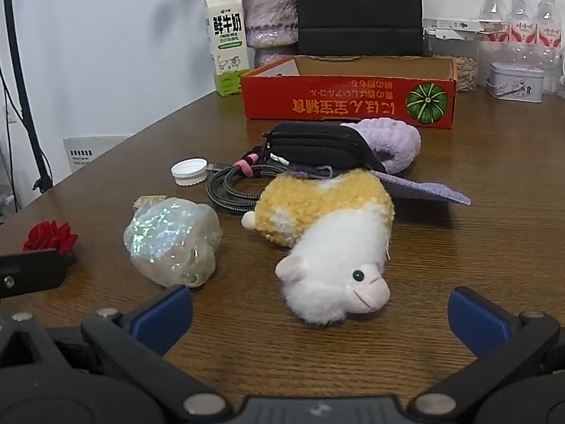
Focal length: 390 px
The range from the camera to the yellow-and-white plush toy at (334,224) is 23.8 cm.
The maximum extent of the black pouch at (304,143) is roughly 7.5 cm.
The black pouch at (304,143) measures 3.0 cm across.
